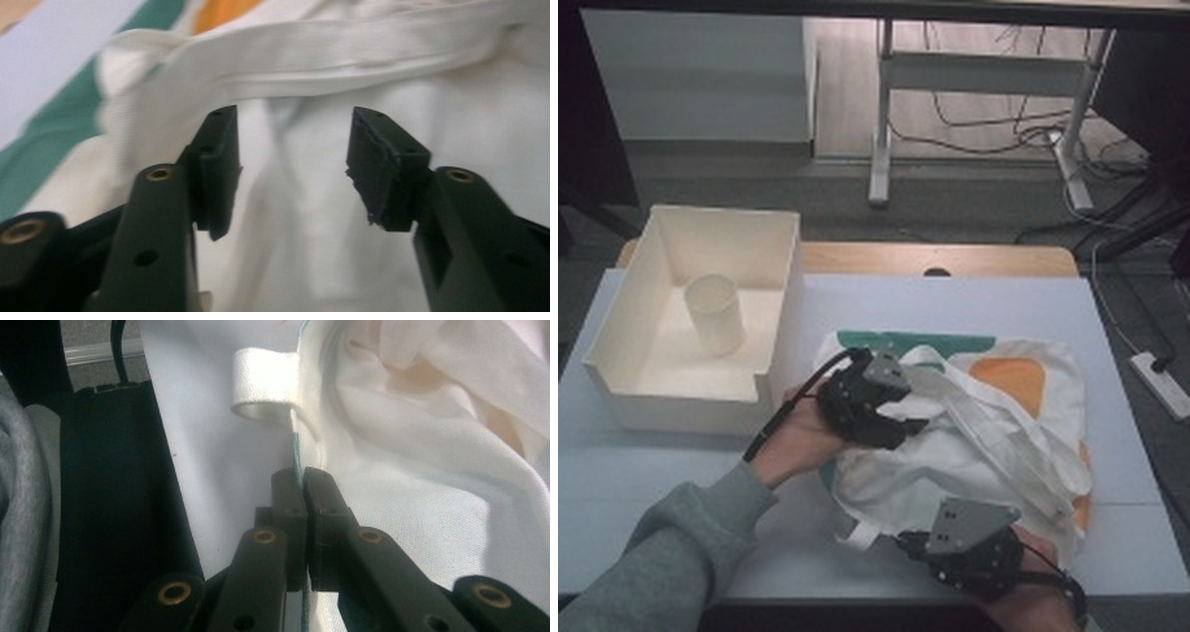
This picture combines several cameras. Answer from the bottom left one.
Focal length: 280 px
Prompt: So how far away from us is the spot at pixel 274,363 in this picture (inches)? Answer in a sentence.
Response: The spot at pixel 274,363 lies at roughly 5.1 in from the camera.

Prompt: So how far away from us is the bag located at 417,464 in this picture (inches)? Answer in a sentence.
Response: The bag located at 417,464 lies at roughly 6.8 in from the camera.

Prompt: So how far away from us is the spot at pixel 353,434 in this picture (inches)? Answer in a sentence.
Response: The spot at pixel 353,434 lies at roughly 6.9 in from the camera.

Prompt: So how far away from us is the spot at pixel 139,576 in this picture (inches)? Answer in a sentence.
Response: The spot at pixel 139,576 lies at roughly 7.9 in from the camera.

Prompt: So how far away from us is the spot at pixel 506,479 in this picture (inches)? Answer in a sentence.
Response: The spot at pixel 506,479 lies at roughly 6.7 in from the camera.

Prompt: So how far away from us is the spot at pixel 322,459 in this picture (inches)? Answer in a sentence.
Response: The spot at pixel 322,459 lies at roughly 6.1 in from the camera.

